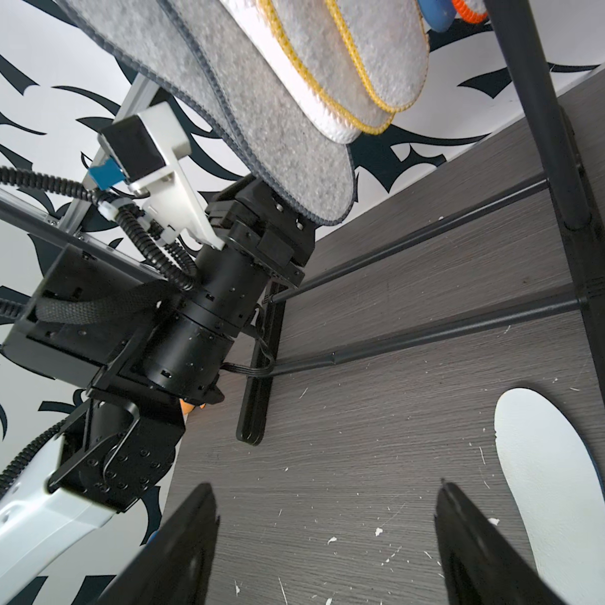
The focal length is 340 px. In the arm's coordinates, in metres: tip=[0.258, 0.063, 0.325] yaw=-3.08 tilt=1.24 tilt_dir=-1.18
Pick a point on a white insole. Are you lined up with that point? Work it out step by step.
White insole: pixel (551, 486)
Spot straight below the gripper: (594, 554)
Offset right in the image: about -0.014 m
Offset up in the image: about 0.047 m
Image right, in the arm's axes = (cos(yaw), sin(yaw)) = (cos(-3.08), sin(-3.08)) = (-0.998, -0.062)
Image up, in the arm's axes = (-sin(yaw), cos(yaw)) = (0.062, -0.998)
Move = offset right * image right + offset up * image up = -0.014 * (-0.998, -0.062) + 0.047 * (0.062, -0.998) = (0.017, -0.046) m
Target = tip + move = (0.258, 0.063) + (0.017, -0.046) = (0.275, 0.017) m
Length of the move = sqrt(0.017^2 + (-0.046)^2) = 0.049 m
Lined up (within 0.02 m)? 0.049 >= 0.02, so no
